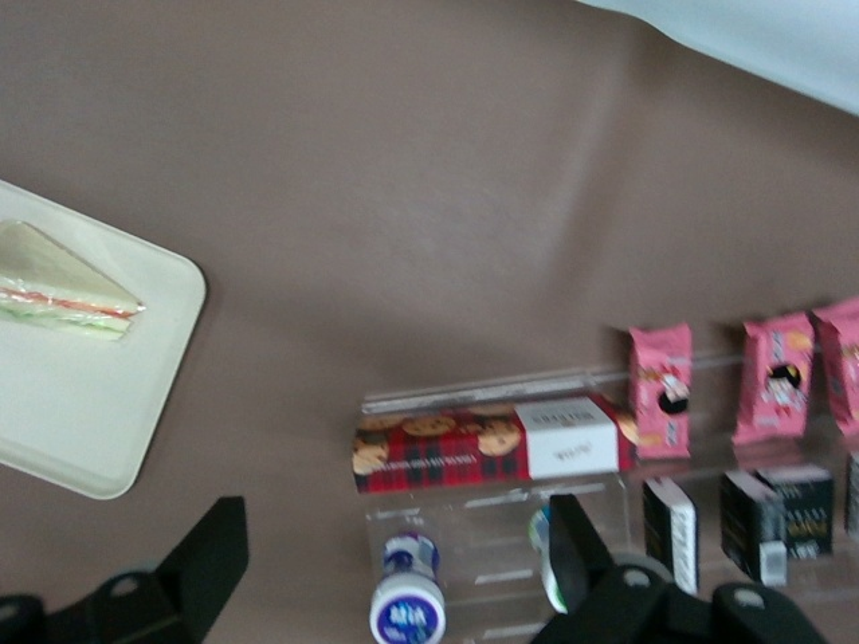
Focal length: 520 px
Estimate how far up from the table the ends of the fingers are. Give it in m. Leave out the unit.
0.374
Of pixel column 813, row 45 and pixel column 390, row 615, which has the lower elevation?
pixel column 813, row 45
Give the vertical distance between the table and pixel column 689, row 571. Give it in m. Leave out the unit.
0.145
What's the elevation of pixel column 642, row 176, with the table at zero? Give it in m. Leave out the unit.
0.000
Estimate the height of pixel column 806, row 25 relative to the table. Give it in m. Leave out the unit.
0.083
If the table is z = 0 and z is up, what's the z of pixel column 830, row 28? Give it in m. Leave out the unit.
0.084
